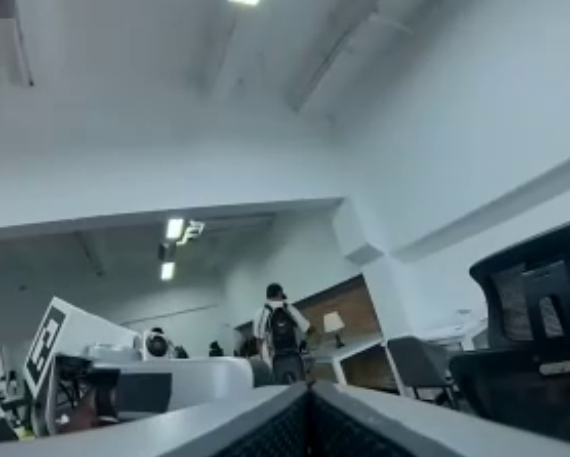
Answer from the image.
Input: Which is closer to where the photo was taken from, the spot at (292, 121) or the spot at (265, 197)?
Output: The spot at (265, 197), I think.
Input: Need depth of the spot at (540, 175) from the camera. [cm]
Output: The camera is 147 centimetres from the spot at (540, 175).
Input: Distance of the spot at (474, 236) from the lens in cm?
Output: It's about 202 centimetres away.
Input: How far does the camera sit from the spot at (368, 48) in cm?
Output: The depth is 237 centimetres.
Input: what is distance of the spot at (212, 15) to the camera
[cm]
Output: Roughly 210 centimetres.
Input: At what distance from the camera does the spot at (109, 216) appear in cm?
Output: Close to 203 centimetres.
